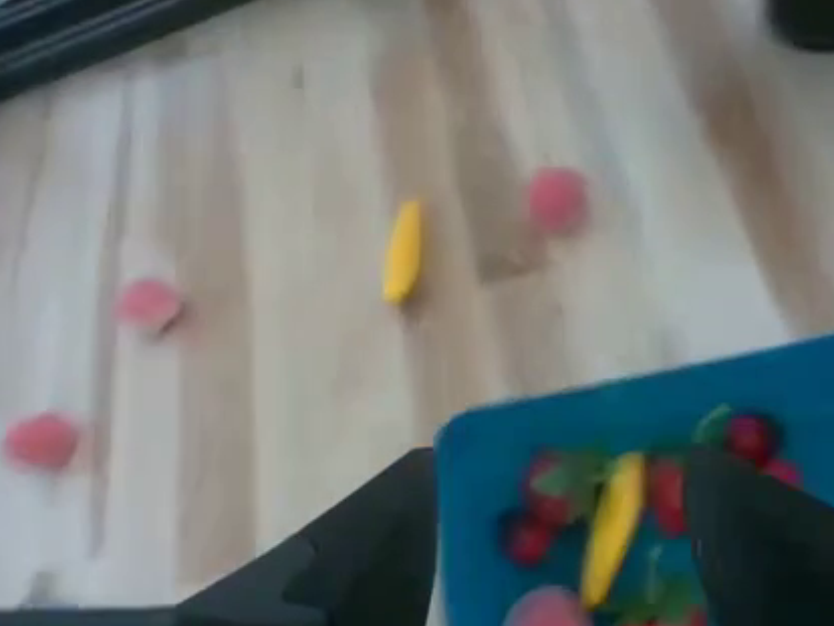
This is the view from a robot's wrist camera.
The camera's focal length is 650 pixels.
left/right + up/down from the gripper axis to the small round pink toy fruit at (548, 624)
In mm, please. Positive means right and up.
[8, -122]
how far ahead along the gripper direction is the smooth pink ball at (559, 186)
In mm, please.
233
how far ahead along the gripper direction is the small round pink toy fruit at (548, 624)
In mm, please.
96
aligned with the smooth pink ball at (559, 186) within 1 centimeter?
Nope
